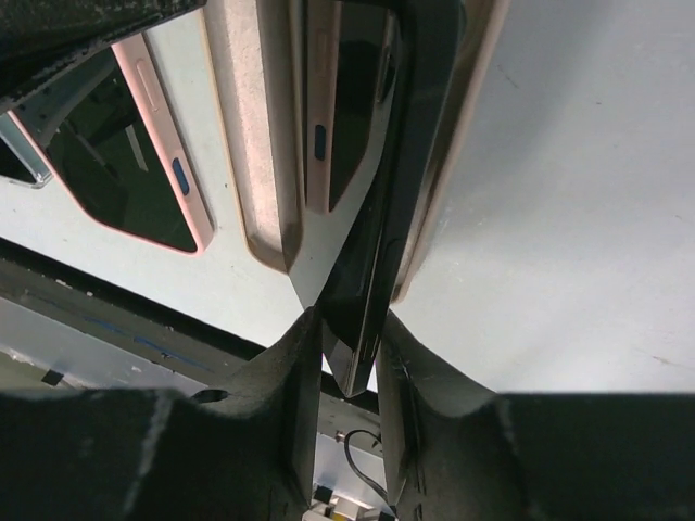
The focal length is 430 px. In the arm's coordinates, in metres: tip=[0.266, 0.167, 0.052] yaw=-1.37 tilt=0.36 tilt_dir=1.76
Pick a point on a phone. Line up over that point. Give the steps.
Phone: pixel (100, 125)
Going straight down, the gripper lands at: (382, 236)
Gap right in the picture ≈ -0.110 m
Gap up in the picture ≈ 0.037 m
Picture right, in the arm's axes = (cos(yaw), sin(yaw)) = (cos(-1.37), sin(-1.37)) = (0.199, -0.980)
Picture up, in the arm's axes = (-sin(yaw), cos(yaw)) = (0.980, 0.199)
Move = gap right × picture right + gap up × picture up = -0.110 × (0.199, -0.980) + 0.037 × (0.980, 0.199) = (0.014, 0.115) m
New position = tip + move = (0.266, 0.167) + (0.014, 0.115) = (0.280, 0.282) m
Length of the move = √(0.014² + 0.115²) = 0.116 m
Lined up before moving (within 0.02 m)? 0.116 ≥ 0.02, so no
